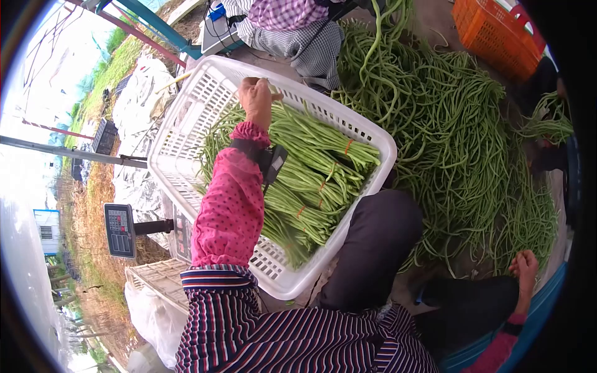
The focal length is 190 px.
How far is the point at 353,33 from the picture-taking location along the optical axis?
1.702 feet

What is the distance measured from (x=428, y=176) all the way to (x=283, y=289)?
0.564 metres

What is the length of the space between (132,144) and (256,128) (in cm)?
198.9

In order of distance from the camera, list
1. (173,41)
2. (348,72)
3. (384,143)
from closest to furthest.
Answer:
(384,143) < (348,72) < (173,41)

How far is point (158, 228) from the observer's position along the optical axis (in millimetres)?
753

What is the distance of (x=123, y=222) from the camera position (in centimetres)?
56.1

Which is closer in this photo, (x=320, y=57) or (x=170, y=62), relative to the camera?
(x=320, y=57)

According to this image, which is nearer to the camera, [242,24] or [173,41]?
[242,24]

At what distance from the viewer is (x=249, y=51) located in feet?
2.529

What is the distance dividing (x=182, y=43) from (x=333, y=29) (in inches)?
37.89

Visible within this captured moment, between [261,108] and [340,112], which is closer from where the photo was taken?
[261,108]

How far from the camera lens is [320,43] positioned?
0.326 m

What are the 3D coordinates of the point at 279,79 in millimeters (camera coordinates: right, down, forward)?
(-19, -239, 403)

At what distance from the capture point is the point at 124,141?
1.506 metres

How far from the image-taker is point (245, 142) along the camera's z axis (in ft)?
1.015

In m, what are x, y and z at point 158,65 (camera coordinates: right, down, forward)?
(-1.633, -1.483, 1.671)

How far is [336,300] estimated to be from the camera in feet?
1.061

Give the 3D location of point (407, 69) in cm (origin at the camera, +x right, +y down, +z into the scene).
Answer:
(46.5, -43.4, 53.5)

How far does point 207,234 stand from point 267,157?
15.6cm

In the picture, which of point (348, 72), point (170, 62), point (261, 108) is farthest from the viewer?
point (170, 62)

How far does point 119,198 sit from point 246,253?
2.057 m

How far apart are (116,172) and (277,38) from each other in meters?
2.106

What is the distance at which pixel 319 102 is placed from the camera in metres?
0.395
